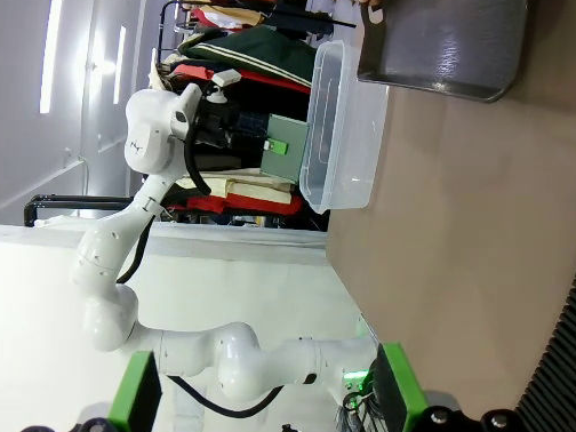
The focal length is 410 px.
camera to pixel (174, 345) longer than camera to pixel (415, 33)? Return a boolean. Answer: True
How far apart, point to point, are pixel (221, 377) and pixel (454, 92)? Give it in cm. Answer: 78.1 centimeters
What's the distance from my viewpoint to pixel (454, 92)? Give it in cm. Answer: 43.8 centimeters
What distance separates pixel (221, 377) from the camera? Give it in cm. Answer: 90.5 centimeters
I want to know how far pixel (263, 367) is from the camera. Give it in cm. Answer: 91.3 centimeters
